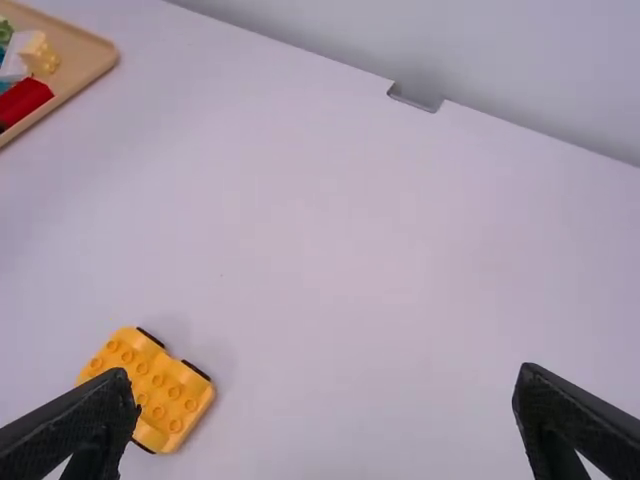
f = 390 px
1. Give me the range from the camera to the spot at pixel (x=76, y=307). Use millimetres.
335 millimetres, roughly.
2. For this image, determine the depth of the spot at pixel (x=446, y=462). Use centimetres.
27.2 centimetres, roughly.
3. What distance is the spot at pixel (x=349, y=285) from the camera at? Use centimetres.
It's 34.2 centimetres away.
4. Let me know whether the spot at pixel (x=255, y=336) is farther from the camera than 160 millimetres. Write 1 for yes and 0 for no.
1
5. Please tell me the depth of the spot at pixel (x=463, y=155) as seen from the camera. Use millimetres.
420 millimetres from the camera.
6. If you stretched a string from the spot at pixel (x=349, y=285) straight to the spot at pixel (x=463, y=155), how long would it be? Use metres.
Around 0.200 metres, point to point.
